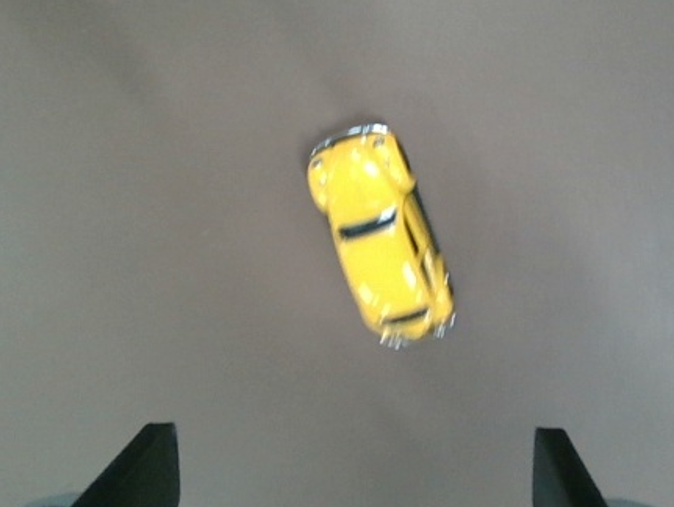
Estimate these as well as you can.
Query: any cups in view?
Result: No, none visible.
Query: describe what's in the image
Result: A small yellow toy car sits on a plain grayish-brown surface, with two dark gripper fingertips visible at the bottom edge.
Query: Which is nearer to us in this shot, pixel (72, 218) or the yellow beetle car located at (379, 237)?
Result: The yellow beetle car located at (379, 237) is in front.
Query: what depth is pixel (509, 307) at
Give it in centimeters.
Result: About 30.8 cm.
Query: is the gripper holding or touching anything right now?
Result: No, the gripper is open and nothing is between its fingers.
